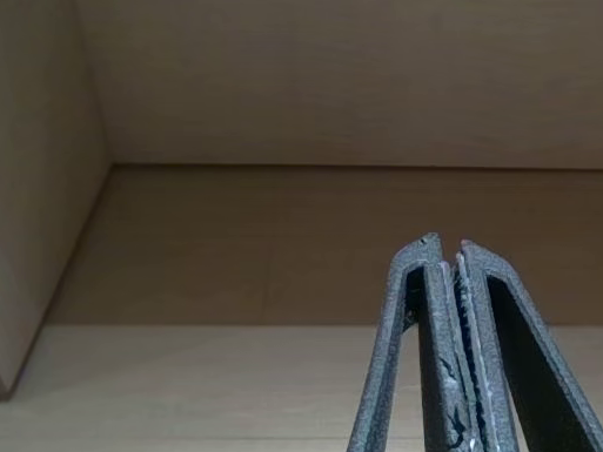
Q1. Camera distance of the desk kneehole @ 439,41 (m)? Digits only.
A1. 1.196

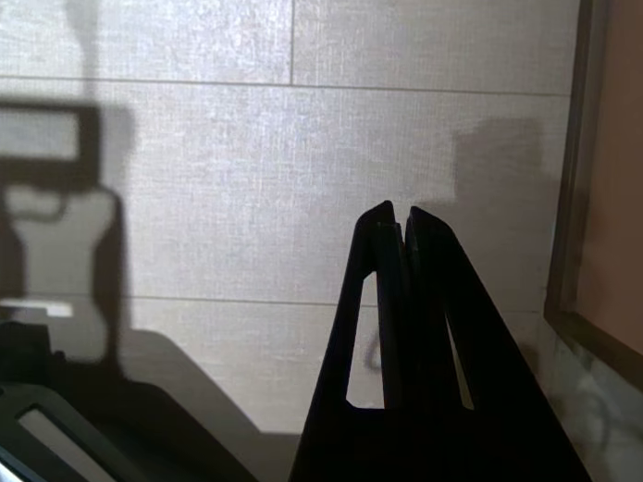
Q2. Camera distance of the spot at 55,352 (m)? Digits only.
A2. 0.582

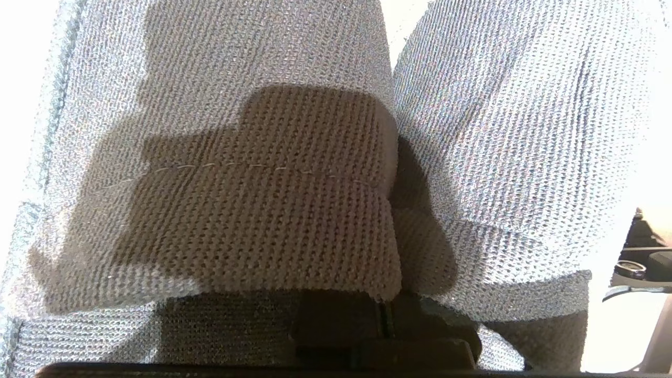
Q3. Camera distance of the spot at 637,321 (m)? Digits only.
A3. 0.285

